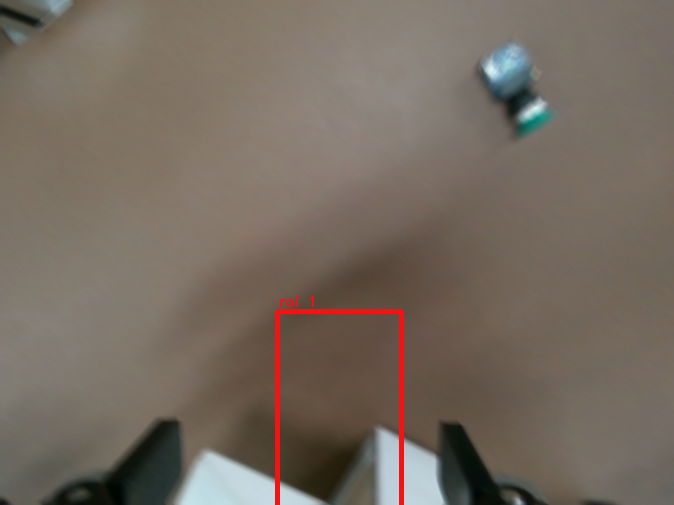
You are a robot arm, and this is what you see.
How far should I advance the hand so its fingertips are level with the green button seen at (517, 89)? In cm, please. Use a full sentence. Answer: The green button seen at (517, 89) lies ahead of the gripper tips, along the gripper axis, by 26.1cm.
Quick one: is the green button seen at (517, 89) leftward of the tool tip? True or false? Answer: False.
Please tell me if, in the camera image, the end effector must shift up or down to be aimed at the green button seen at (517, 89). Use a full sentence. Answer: In the camera picture, the jaws need to travel toward the green button seen at (517, 89) by going up.
